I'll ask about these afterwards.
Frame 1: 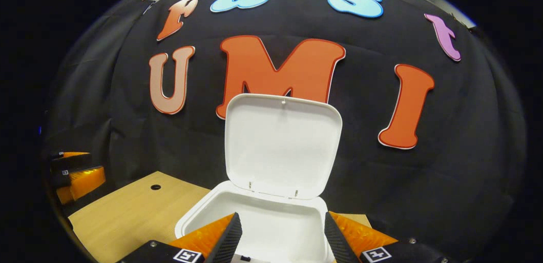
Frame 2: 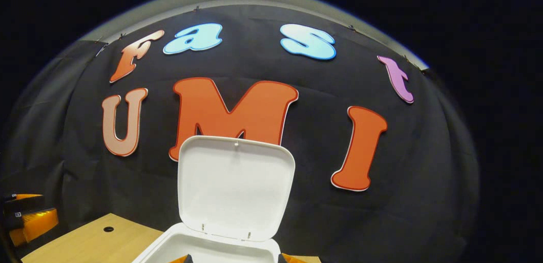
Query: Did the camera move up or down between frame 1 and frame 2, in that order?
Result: up
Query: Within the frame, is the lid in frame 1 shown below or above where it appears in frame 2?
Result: above
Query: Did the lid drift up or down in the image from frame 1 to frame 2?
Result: down
